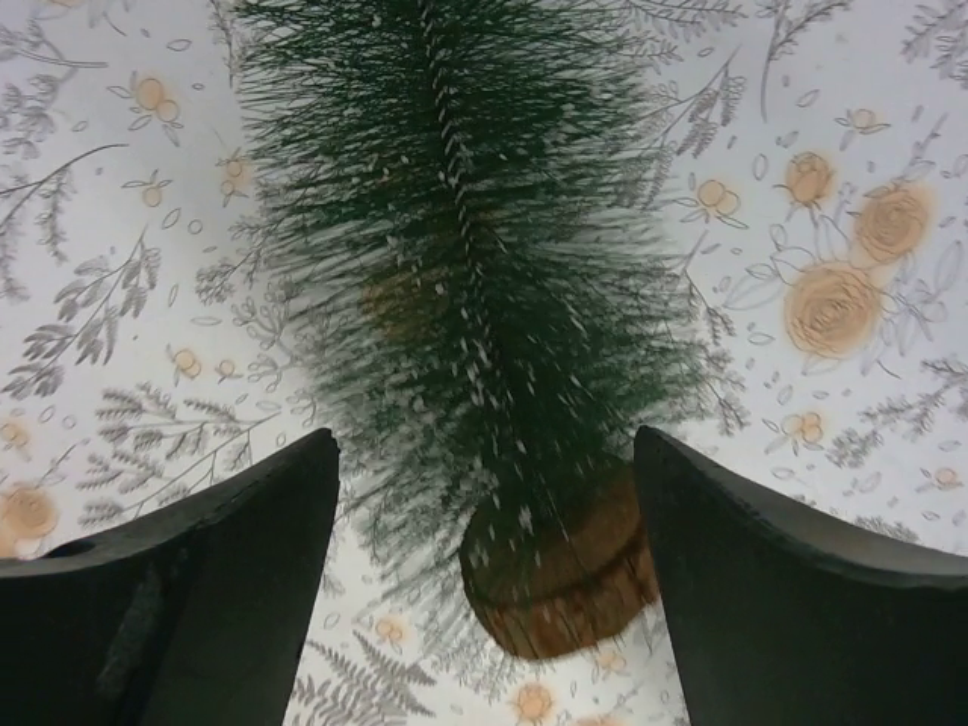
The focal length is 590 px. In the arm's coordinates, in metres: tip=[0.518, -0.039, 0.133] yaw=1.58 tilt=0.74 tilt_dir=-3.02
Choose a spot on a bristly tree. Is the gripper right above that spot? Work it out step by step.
Bristly tree: at (445, 144)
Spot straight below the gripper: (512, 379)
Offset right in the picture ≈ -0.027 m
Offset up in the picture ≈ 0.098 m
Picture right, in the arm's axes = (cos(yaw), sin(yaw)) = (cos(1.58), sin(1.58)) = (-0.009, 1.000)
Picture up, in the arm's axes = (-sin(yaw), cos(yaw)) = (-1.000, -0.009)
Move = offset right × picture right + offset up × picture up = -0.027 × (-0.009, 1.000) + 0.098 × (-1.000, -0.009) = (-0.098, -0.028) m
New position = tip + move = (0.518, -0.039) + (-0.098, -0.028) = (0.420, -0.067) m
Length of the move = √((-0.098)² + (-0.028)²) = 0.102 m
Lined up (within 0.02 m)? 0.102 ≥ 0.02, so no
